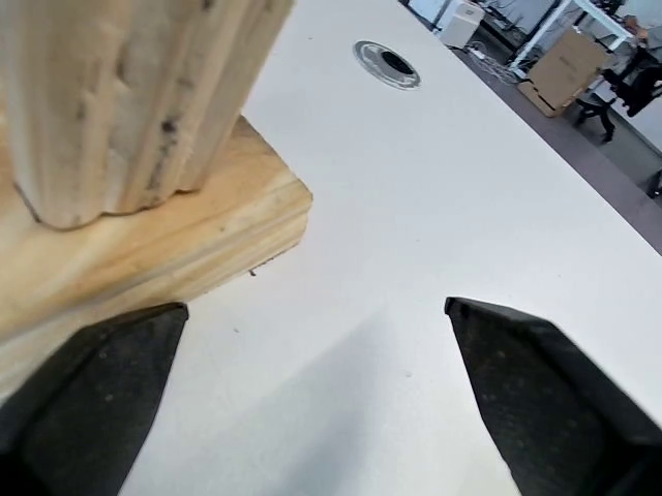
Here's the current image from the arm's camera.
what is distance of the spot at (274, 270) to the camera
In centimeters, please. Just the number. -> 12.7
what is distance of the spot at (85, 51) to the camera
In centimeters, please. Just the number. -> 5.1
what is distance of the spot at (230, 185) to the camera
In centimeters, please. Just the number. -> 10.3
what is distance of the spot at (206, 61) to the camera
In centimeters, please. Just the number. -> 6.4
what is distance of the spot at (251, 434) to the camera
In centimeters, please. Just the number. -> 9.6
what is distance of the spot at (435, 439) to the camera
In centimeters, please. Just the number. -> 11.6
